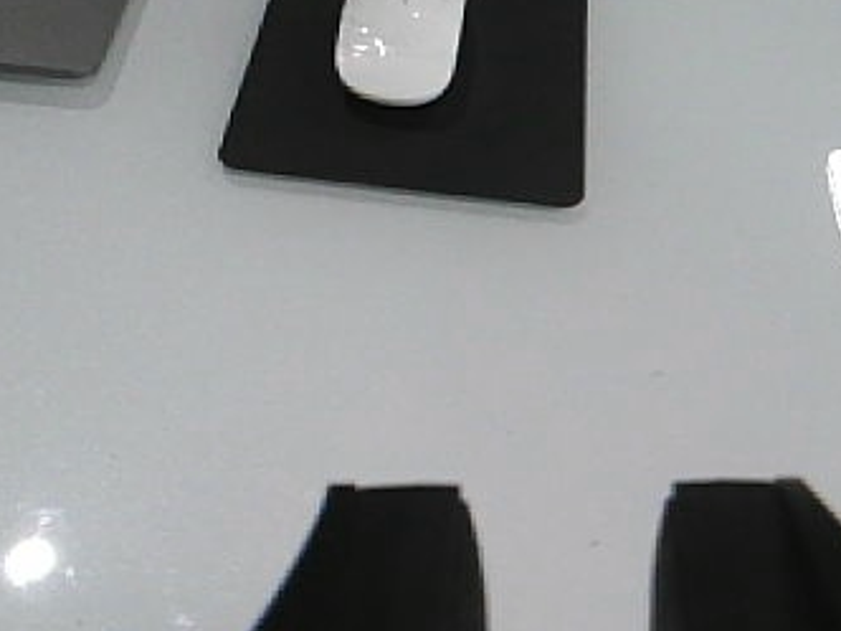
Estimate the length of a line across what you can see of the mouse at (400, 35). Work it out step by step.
Actual size ≈ 5.6 cm
Edges: (341, 27), (456, 44)
Apparent size = sqrt((456 - 341)^2 + (44 - 27)^2) = 116 px
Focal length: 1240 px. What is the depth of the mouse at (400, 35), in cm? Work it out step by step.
Distance = focal length * actual size / apparent size = 1240 * 5.6 / 116 = 59.9 cm
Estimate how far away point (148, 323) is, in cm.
48.2
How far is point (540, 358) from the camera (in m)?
0.495
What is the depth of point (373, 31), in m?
0.596
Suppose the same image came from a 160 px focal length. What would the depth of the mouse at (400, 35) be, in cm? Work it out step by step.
Distance = focal length * actual size / apparent size = 160 * 5.6 / 116 = 7.7 cm
